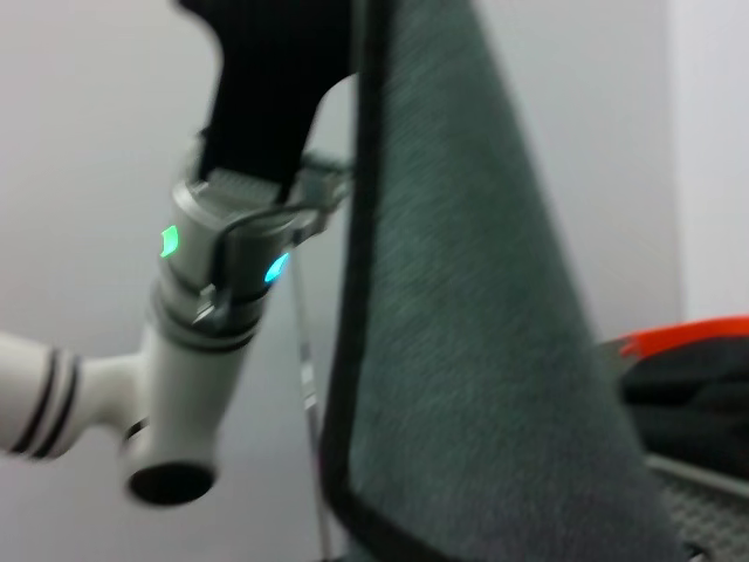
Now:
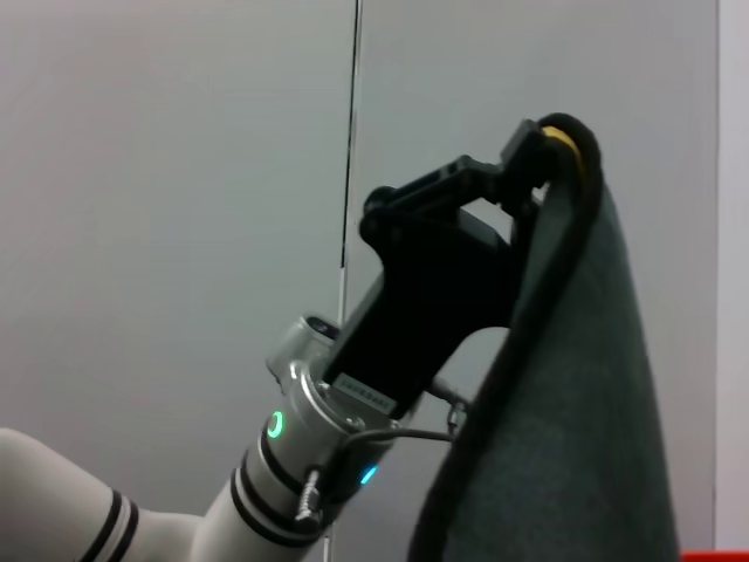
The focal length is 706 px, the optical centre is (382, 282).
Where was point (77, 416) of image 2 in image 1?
[46, 306]
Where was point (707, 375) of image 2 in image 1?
[669, 156]
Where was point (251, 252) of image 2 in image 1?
[179, 111]
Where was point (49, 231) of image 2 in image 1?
out of view
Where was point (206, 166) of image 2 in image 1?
[111, 26]
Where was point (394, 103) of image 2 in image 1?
out of view
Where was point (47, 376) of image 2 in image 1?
[6, 273]
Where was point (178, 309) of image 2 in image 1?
[119, 184]
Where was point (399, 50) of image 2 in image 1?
out of view
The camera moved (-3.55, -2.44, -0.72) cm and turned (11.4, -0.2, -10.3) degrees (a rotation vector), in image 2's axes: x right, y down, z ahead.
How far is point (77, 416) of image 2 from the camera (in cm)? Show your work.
In image 1: (46, 306)
Lens distortion: small
Corrected for the turn = (46, 306) rotated by (-11.4, 0.2, 10.3) degrees = (31, 386)
Parallax in x = 31 − 77 = -46 px
Pixels from centre = 31 − 382 = -351 px
Depth = (focal length × move right − pixels from centre × move ahead) / parallax = (706 × (-3.55) − (-351) × (-0.72)) / (-46) = (-2506.3 − 252.72) / (-46) = -2759.02 / (-46) = 60.0 cm
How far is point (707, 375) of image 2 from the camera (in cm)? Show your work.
In image 1: (669, 156)
Lens distortion: small
Corrected for the turn = (669, 156) rotated by (-11.4, 0.2, 10.3) degrees = (675, 350)
Parallax in x = 675 − 707 = -32 px
Pixels from centre = 675 − 382 = 293 px
Depth = (focal length × move right − pixels from centre × move ahead) / parallax = (706 × (-3.55) − 293 × (-0.72)) / (-32) = (-2506.3 − (-210.96)) / (-32) = -2295.34 / (-32) = 71.7 cm
